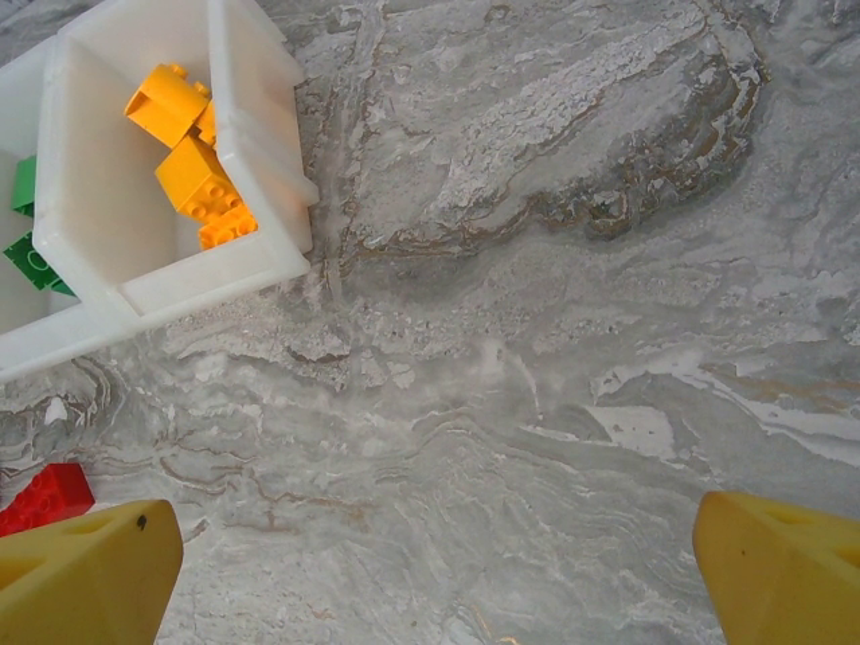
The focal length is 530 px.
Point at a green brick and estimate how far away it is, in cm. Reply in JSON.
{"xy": [24, 174], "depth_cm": 36.7}
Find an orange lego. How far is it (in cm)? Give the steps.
Position in the image: (168, 106)
Edge pixels: (157, 139), (199, 83)
Size in pixels = √((199 - 157)² + (139 - 83)²) = 70 px
Real size ≈ 4.3 cm
Distance from the camera = focal length × real size / size in pixels = 530 × 4.3 / 70 = 32.6 cm
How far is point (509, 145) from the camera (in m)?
0.270
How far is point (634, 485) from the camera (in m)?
0.212
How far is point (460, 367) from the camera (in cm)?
25.1
